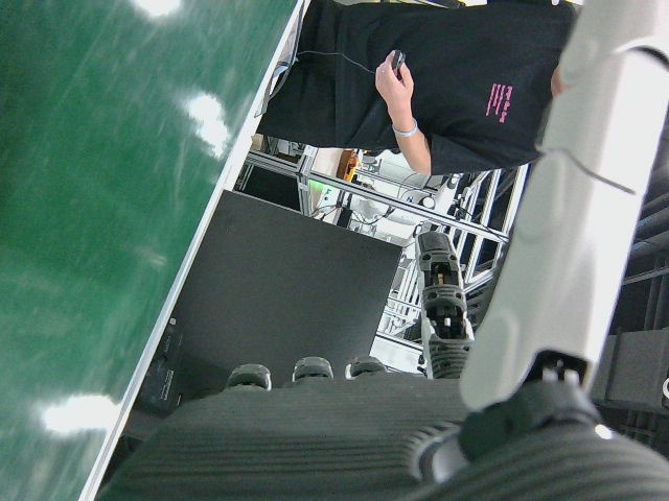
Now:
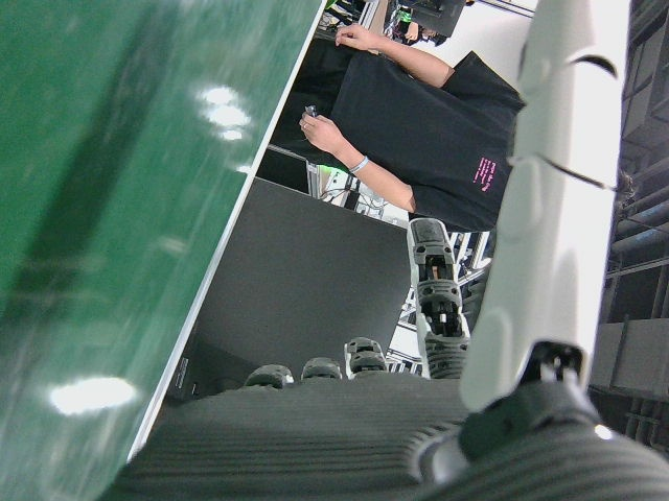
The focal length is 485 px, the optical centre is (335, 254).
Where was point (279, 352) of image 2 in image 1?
[264, 364]
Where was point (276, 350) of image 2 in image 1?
[261, 362]
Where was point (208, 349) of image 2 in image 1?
[194, 362]
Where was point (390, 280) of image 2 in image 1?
[371, 292]
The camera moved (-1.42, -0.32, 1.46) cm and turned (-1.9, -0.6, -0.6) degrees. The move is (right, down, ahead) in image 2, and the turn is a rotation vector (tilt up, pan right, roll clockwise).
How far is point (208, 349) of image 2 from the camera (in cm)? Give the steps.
In image 1: (194, 362)
Lens distortion: small
Corrected for the turn = (194, 362) rotated by (1.9, 0.6, 0.6) degrees = (199, 344)
Parallax in x = 199 - 208 = -9 px, too small to triangulate
Depth ≈ 58.0 cm
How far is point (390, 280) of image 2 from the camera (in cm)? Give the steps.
In image 1: (371, 292)
Lens distortion: small
Corrected for the turn = (371, 292) rotated by (1.9, 0.6, 0.6) degrees = (376, 276)
Parallax in x = 376 - 390 = -14 px
Pixels from centre = 376 - 335 = 41 px
Depth = (focal length · move right - pixels from centre · move ahead) / parallax = (485 · (-1.42) - 41 · 1.46) / (-14) = (-688.7 - 59.86) / (-14) = -748.56 / (-14) = 53.5 cm
